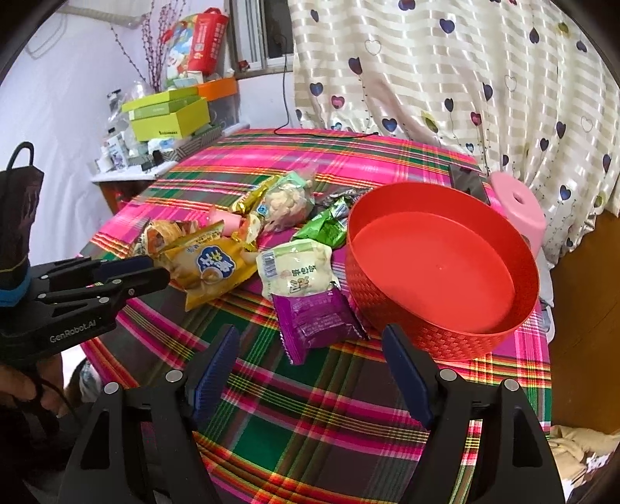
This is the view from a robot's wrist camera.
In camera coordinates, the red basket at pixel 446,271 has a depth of two hundred thirty-three millimetres.
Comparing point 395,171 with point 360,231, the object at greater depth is point 395,171.
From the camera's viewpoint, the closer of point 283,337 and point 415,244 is point 283,337.
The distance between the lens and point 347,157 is four hundred seventy-one millimetres.
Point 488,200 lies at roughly three hundred thirty-five millimetres from the camera.
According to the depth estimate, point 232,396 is one hundred sixty-four millimetres from the camera.
